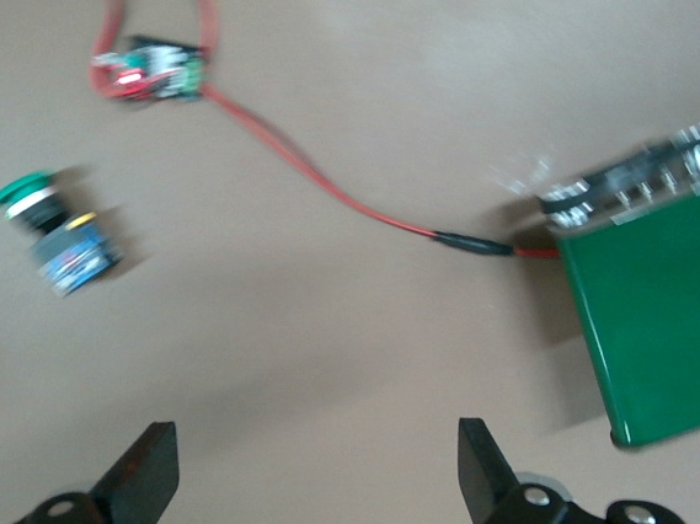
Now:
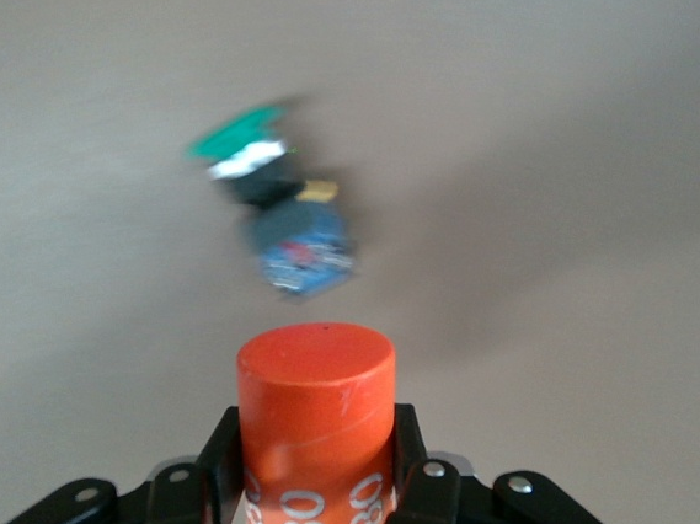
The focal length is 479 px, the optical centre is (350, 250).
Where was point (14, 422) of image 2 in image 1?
out of view
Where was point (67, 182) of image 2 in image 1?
out of view
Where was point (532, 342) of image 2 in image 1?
[94, 418]
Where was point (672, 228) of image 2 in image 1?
[178, 353]
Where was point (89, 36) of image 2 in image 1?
out of view
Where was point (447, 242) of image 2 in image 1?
[33, 343]
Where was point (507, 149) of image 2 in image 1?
[69, 291]
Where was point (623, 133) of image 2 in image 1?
[139, 291]
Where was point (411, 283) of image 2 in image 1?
[11, 367]
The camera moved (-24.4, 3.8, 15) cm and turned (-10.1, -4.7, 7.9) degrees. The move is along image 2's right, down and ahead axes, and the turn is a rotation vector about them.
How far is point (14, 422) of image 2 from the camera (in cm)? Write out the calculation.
In image 1: out of view, so can't triangulate
Depth by eye ≈ 26.6 cm
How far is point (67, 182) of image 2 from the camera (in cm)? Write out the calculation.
In image 1: out of view, so can't triangulate
Depth by eye ≈ 21.9 cm
